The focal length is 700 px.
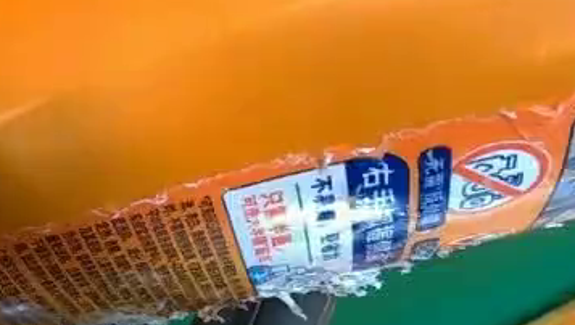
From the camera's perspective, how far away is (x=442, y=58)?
96 millimetres

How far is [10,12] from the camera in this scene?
0.094 meters

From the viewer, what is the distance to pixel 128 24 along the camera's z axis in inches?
3.65

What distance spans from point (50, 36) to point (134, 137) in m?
0.018

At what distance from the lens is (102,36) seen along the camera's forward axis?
92mm

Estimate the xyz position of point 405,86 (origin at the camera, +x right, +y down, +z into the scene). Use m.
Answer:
(0.015, -0.010, 0.097)

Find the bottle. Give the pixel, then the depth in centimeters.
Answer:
[260, 78], 9.4 centimeters

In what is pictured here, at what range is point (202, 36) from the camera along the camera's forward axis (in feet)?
0.302

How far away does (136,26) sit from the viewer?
0.093 m

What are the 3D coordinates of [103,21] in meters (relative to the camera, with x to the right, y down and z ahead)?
(-0.025, -0.019, 0.093)

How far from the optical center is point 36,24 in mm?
93

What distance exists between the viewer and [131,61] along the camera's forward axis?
0.092 m
